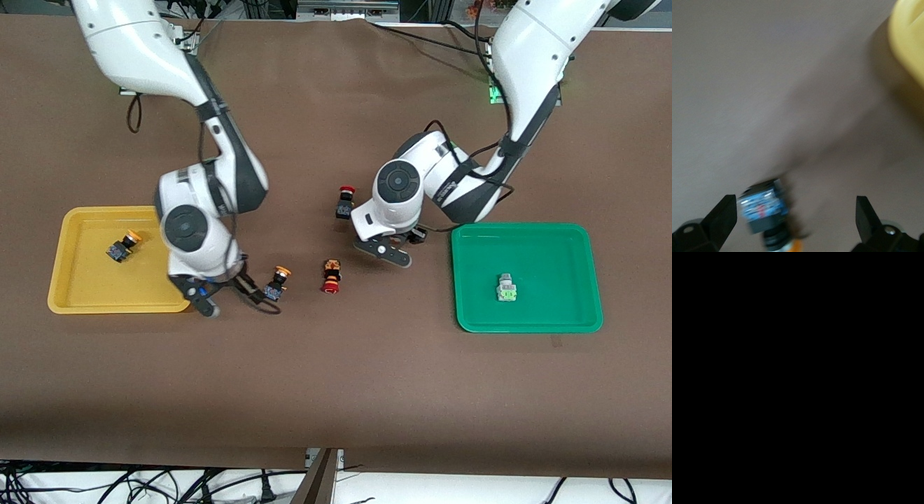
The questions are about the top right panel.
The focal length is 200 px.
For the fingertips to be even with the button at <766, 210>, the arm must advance 21 millimeters.
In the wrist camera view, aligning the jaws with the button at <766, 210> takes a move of 31 millimeters to the left and 20 millimeters down.
